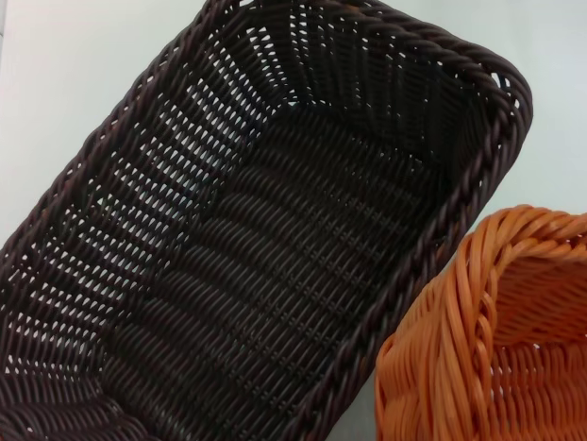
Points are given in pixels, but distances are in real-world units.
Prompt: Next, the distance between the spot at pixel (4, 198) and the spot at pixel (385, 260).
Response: Around 0.311 m.

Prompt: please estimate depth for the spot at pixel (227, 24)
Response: Around 0.360 m.

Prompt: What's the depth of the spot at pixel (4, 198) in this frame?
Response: Around 0.464 m.

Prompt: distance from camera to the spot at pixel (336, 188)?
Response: Around 0.385 m.

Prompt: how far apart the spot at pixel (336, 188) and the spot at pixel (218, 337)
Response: Around 0.125 m.

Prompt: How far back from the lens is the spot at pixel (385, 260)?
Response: Around 0.360 m.

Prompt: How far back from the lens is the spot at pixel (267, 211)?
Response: Around 0.393 m.

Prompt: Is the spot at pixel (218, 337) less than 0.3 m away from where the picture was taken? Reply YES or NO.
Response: NO.

